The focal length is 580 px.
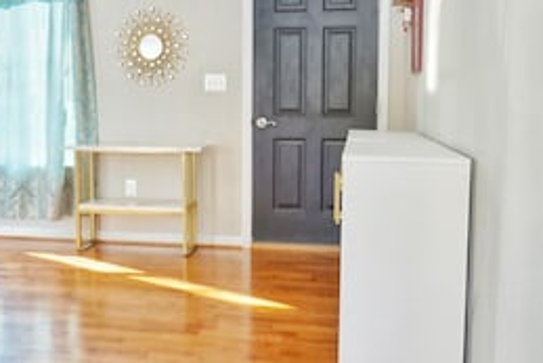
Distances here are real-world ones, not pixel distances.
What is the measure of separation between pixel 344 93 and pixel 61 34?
7.41 ft

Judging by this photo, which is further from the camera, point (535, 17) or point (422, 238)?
point (422, 238)

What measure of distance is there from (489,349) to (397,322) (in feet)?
0.99

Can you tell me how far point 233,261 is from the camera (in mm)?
4186

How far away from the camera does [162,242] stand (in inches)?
181

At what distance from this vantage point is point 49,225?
4659mm

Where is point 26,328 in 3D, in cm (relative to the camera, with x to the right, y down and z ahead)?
(-123, 72, 285)

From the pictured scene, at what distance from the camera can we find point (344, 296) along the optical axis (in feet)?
5.76

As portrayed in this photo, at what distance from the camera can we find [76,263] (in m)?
4.03

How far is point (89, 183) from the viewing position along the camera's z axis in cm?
446

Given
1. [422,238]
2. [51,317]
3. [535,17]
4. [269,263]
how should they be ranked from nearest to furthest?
[535,17] < [422,238] < [51,317] < [269,263]

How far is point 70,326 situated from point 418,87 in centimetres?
227

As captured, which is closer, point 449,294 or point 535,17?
point 535,17

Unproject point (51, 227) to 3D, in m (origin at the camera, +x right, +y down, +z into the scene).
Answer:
(-1.82, 0.37, 4.66)

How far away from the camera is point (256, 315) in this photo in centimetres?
311

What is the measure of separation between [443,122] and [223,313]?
5.13 feet

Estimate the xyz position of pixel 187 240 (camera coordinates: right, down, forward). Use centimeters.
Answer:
(-64, 43, 432)

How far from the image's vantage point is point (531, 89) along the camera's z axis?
132 centimetres

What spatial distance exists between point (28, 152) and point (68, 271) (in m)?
1.26

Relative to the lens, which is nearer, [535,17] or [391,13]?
[535,17]

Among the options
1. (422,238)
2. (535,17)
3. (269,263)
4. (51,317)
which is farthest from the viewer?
(269,263)

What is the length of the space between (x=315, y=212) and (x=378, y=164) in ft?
9.32

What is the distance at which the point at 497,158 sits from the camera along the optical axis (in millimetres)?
1419
